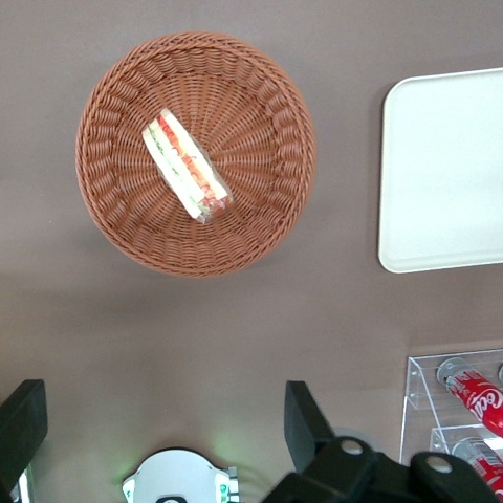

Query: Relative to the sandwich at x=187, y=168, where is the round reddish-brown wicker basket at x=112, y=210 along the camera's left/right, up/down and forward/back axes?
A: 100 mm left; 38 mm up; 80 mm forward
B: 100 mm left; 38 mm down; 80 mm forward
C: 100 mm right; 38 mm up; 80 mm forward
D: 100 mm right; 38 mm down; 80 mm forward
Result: B
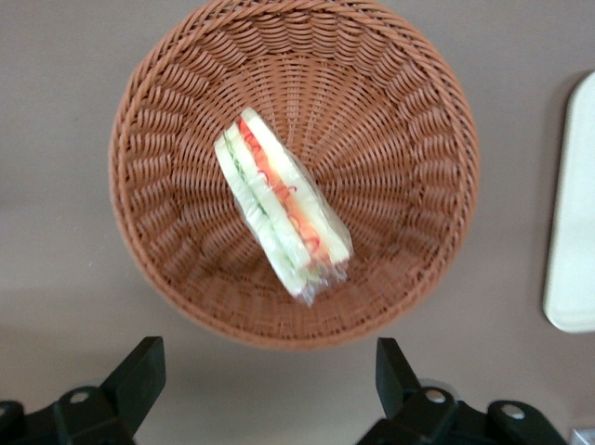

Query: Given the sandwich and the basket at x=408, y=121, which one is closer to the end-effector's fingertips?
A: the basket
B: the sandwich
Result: B
